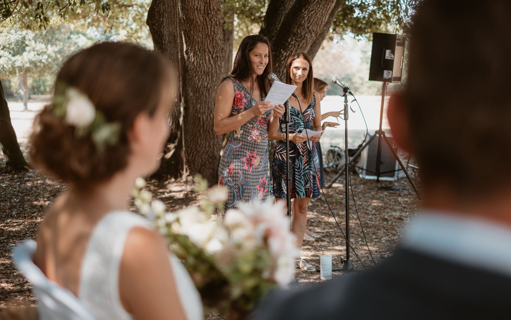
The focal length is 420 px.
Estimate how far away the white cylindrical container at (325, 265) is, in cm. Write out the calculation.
Opposite edges: (325, 254), (325, 279)
Real size across the view ≈ 26.0 cm
Apparent size = 279 - 254 = 25 px
Depth = focal length × real size / apparent size = 420 × 26.0 / 25 = 436.8 cm
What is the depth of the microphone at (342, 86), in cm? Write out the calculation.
Opposite edges: (332, 78), (353, 95)
Real size across the view ≈ 25.7 cm
Apparent size = √((353 - 332)² + (95 - 78)²) = 27 px
Depth = focal length × real size / apparent size = 420 × 25.7 / 27 = 399.8 cm
